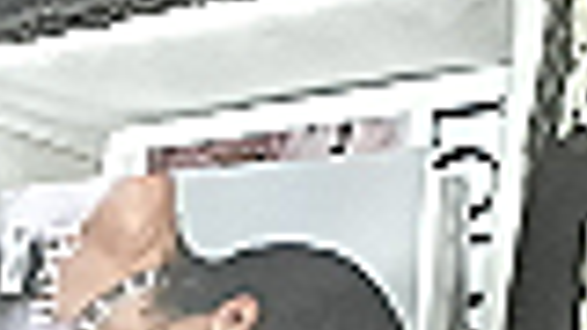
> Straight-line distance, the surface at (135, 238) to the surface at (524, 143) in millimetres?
The distance is about 194 millimeters.
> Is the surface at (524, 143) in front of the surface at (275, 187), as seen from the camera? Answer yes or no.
Yes.
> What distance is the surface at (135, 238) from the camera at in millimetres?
306 millimeters or so.
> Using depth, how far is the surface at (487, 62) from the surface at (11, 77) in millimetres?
Just about 257 millimeters.
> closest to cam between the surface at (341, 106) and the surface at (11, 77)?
The surface at (341, 106) is closer.
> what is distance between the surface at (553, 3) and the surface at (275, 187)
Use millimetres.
Somewhere around 129 millimeters.
